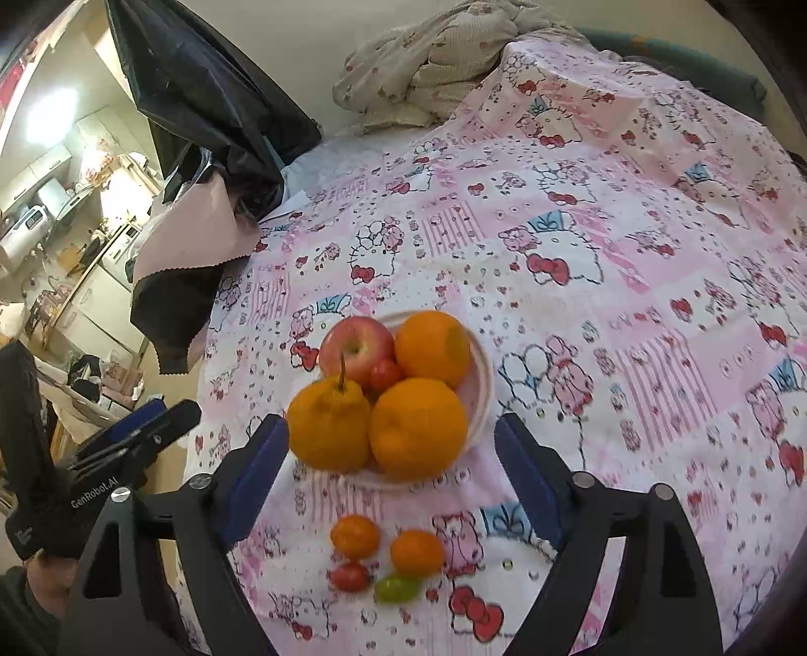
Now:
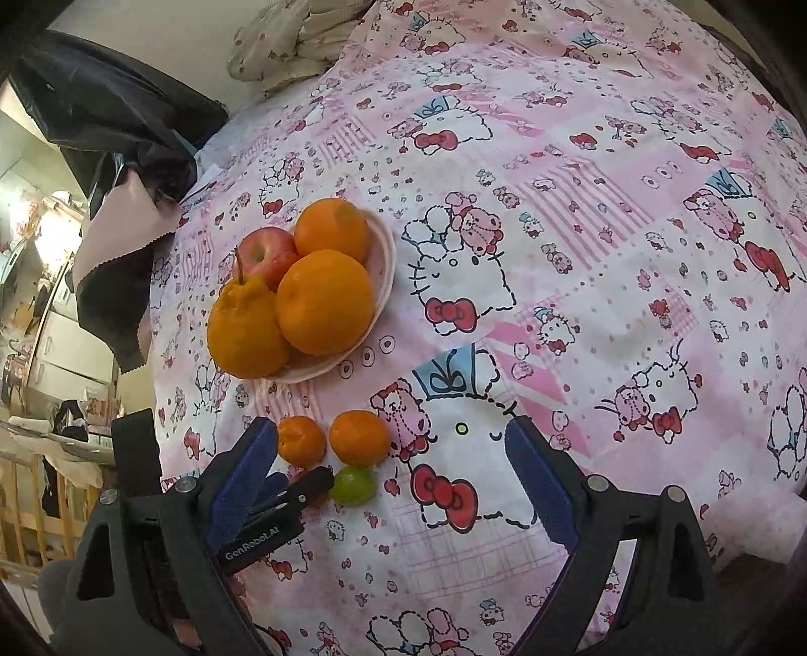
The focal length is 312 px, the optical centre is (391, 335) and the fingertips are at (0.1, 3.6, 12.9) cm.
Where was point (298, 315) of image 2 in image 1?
[396, 446]
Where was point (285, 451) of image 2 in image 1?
[340, 544]
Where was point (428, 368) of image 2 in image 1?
[495, 510]
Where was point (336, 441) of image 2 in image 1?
[397, 553]
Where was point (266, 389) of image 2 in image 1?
[328, 474]
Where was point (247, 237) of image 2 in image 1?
[344, 321]
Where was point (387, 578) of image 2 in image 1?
out of view
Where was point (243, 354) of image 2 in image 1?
[326, 456]
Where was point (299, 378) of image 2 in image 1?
[370, 483]
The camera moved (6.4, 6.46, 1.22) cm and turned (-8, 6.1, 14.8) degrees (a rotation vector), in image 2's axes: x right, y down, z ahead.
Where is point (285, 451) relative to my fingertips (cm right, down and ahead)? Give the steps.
In image 1: (340, 544)
Lens distortion: too large to triangulate
Estimated depth ≈ 23.3 cm
Right of the camera ≈ -8.7 cm
Down from the camera ≈ 9.5 cm
Offset = (right, down, depth) - fingertips = (-8.7, 9.5, 23.3) - (0.1, 3.6, 12.9) = (-8.8, 5.9, 10.4) cm
Would the fingertips close on that exact spot? no
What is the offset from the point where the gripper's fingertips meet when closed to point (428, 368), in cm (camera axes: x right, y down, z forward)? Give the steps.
In image 1: (495, 510)
Lens distortion: too large to triangulate
Estimated depth ≈ 23.5 cm
Right of the camera = (x - centre x) · depth / focal length = (428 - 391) · 23.5 / 312 = 2.8 cm
Down from the camera = (y - centre y) · depth / focal length = (368 - 335) · 23.5 / 312 = 2.5 cm
Offset = (right, down, depth) - fingertips = (2.8, 2.5, 23.5) - (0.1, 3.6, 12.9) = (2.7, -1.1, 10.6) cm
Would the fingertips close on that exact spot? no
